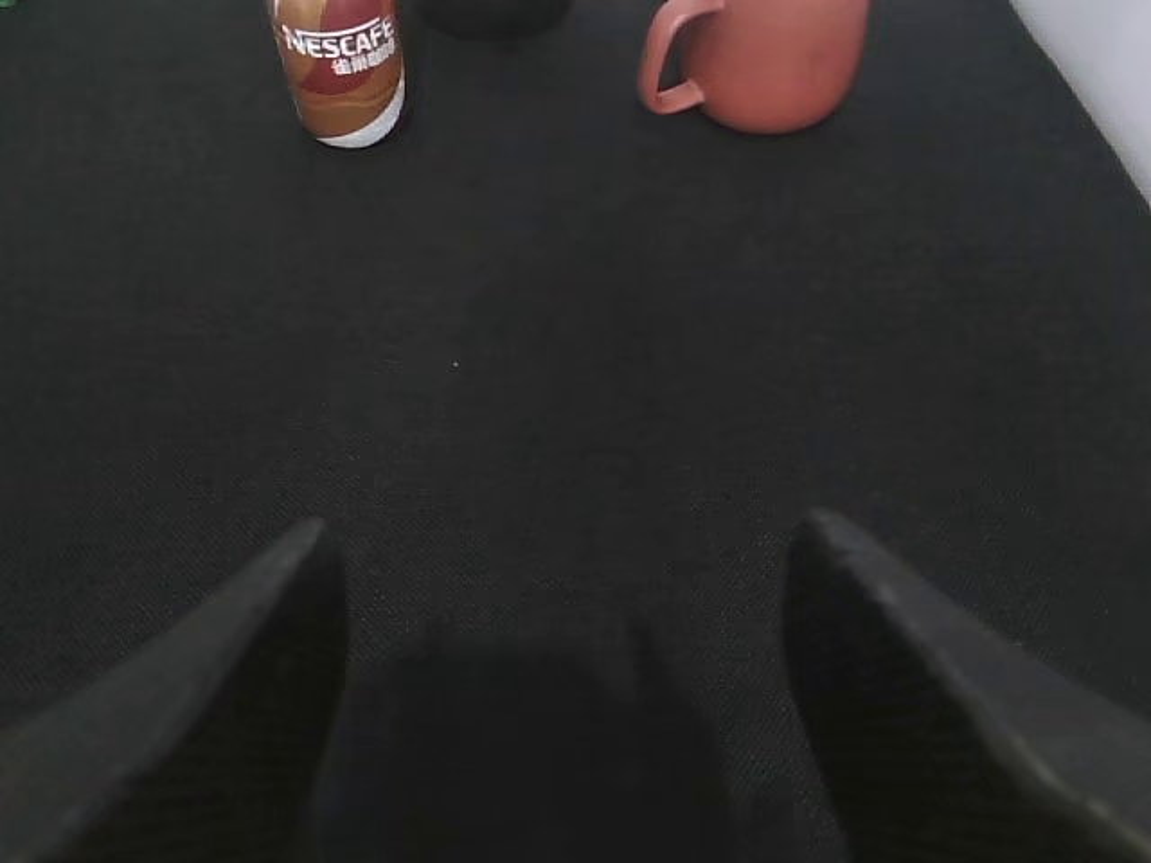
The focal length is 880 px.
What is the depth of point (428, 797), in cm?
23.3
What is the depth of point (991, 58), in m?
0.421
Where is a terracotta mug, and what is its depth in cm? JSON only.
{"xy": [756, 60], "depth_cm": 37.2}
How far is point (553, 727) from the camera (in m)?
0.243
